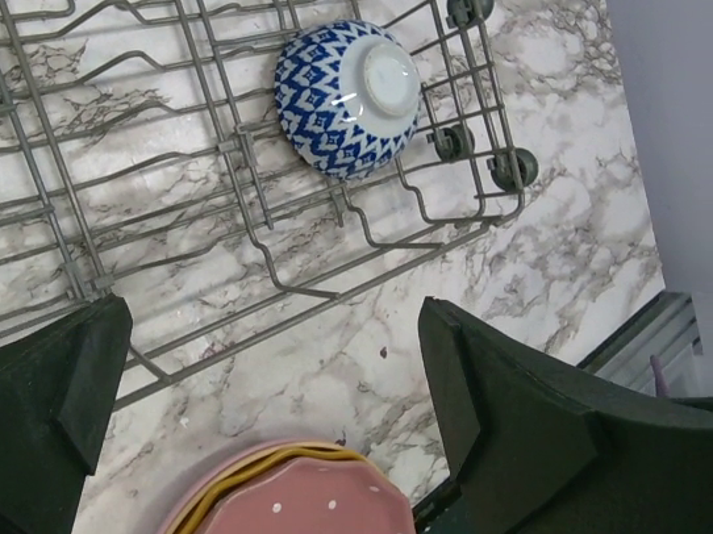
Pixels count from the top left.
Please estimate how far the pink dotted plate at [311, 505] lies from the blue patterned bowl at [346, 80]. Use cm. 27.6 cm
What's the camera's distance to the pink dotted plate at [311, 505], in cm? 33.3 cm
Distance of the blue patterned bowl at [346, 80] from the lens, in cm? 33.2 cm
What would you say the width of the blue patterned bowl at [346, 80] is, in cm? 9.8 cm
